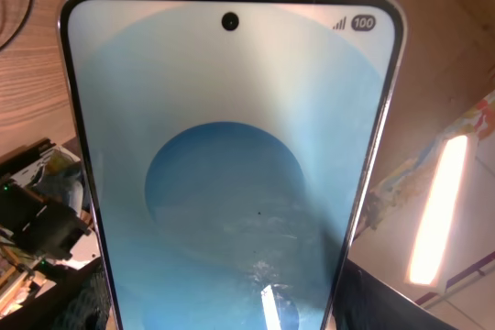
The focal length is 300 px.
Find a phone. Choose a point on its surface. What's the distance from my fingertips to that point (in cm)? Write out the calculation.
Where the fingertips would meet: pixel (221, 271), depth ≈ 9.5 cm
Phone: pixel (230, 92), depth ≈ 6.7 cm
Forward = object depth − fingertip depth = 6.7 − 9.5 = -2.8 cm
Right of the fingertips ≈ 0.2 cm
Down from the fingertips ≈ -5.0 cm
Total distance = √(forward² + right² + down²) = √((-2.8)² + 0.2² + (-5.0)²) = 5.7 cm
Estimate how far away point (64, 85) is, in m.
0.484
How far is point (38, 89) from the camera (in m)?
0.421
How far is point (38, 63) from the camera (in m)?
0.378
